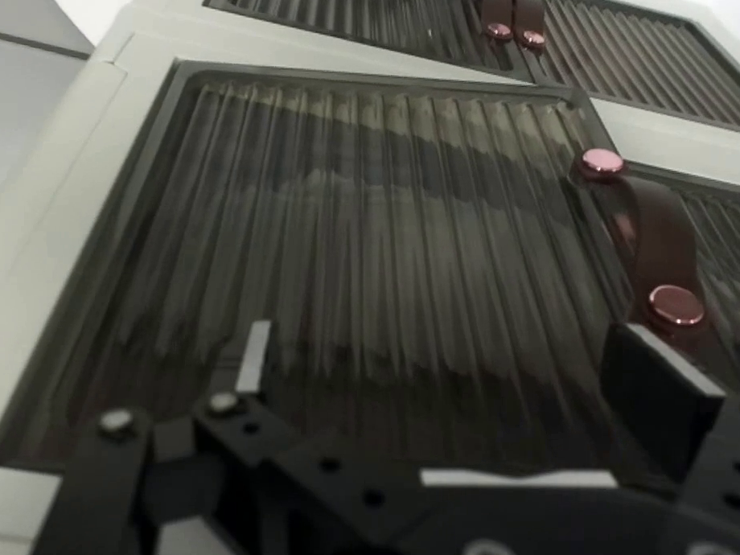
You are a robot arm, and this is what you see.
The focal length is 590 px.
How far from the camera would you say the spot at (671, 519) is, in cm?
About 8.3 cm.

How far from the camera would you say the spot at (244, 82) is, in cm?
About 29.1 cm.

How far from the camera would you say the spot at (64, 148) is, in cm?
About 21.5 cm.

